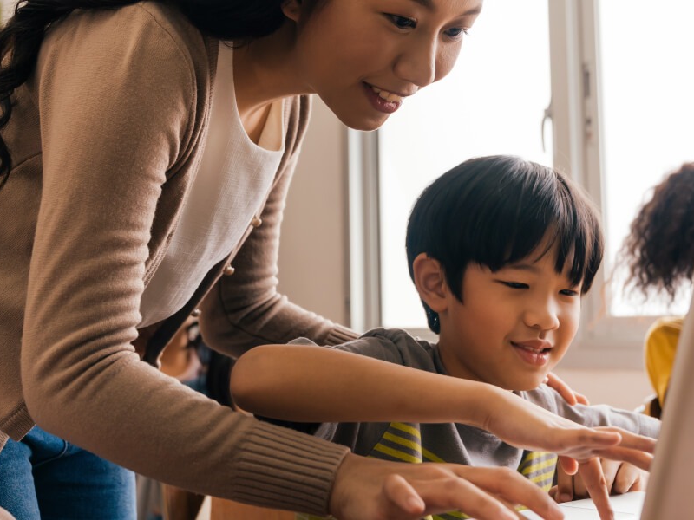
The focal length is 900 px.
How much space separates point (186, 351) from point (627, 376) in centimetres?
120

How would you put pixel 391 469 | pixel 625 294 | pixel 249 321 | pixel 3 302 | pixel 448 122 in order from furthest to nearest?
pixel 448 122
pixel 625 294
pixel 249 321
pixel 3 302
pixel 391 469

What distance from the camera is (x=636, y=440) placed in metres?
0.69

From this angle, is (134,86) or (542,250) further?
(542,250)

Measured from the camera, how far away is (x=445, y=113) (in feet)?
9.23

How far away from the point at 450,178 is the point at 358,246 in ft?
6.38

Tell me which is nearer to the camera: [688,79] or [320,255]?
[688,79]

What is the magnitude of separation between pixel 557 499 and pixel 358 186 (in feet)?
6.67

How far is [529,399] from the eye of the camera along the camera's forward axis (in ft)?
3.63

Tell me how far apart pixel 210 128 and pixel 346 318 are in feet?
6.93

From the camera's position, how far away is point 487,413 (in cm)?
71

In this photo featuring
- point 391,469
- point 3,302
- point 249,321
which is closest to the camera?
point 391,469

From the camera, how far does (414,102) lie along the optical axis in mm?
2954

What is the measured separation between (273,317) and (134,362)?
54cm

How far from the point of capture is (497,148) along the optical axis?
262 cm

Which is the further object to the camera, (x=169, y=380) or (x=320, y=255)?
(x=320, y=255)

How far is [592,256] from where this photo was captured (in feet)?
3.50

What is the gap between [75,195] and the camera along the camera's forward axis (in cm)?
70

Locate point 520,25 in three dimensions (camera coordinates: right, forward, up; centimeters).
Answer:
(49, 253, 66)

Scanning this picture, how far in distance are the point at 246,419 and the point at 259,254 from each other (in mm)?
579

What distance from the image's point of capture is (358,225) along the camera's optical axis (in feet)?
10.00

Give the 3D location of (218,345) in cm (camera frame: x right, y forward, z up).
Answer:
(-18, 129, -12)

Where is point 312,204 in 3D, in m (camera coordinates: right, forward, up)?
(-0.12, 3.13, 0.19)
